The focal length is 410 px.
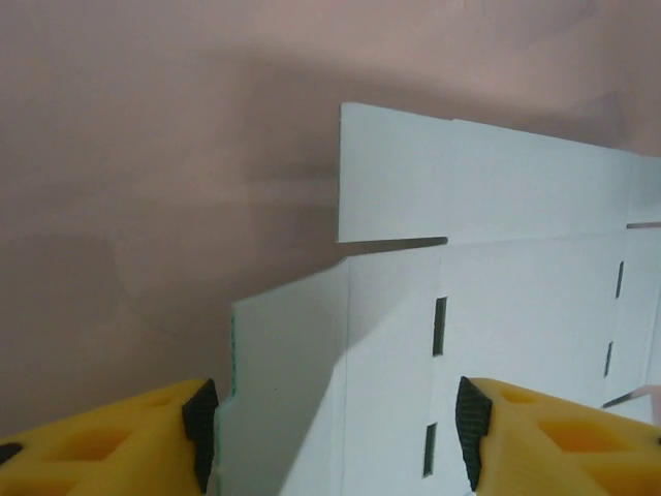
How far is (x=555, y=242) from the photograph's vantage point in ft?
0.56

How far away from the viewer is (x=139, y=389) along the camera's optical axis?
0.10 m

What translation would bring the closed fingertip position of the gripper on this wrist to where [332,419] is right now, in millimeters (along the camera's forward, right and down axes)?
(14, -1, 10)

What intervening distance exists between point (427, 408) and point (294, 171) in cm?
8.9

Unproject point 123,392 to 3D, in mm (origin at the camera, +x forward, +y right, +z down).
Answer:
(95, -49, 34)

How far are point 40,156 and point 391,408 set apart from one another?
11.3 centimetres

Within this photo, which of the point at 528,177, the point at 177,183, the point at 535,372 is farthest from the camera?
the point at 535,372

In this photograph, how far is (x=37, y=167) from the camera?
0.289 ft

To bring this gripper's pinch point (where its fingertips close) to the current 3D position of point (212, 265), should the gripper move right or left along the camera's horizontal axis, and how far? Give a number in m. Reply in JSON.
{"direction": "left", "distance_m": 0.033}

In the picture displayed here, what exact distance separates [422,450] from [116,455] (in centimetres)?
10.6

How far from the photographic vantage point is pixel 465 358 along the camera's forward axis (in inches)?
5.66

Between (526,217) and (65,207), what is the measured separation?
0.15 metres

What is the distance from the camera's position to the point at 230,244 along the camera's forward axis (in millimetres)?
112

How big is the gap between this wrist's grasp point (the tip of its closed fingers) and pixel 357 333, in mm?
20

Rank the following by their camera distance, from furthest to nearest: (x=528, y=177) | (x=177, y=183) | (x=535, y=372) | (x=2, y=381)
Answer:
(x=535, y=372), (x=528, y=177), (x=177, y=183), (x=2, y=381)

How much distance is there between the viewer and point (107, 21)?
98 mm

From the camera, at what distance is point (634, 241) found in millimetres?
219

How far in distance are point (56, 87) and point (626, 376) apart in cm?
30.2

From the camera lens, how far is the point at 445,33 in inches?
6.79

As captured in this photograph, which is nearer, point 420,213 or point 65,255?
point 65,255

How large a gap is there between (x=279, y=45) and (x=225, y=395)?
0.10 m

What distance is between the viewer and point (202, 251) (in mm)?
108

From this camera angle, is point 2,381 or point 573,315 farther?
point 573,315

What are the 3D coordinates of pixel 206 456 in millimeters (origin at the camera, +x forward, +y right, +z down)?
(88, -27, 45)

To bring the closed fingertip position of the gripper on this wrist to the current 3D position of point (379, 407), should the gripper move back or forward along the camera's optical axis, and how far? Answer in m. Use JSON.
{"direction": "forward", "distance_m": 0.026}

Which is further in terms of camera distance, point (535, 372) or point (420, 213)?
point (535, 372)

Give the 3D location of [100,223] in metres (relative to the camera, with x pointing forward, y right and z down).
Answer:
(0.094, -0.054, -0.006)
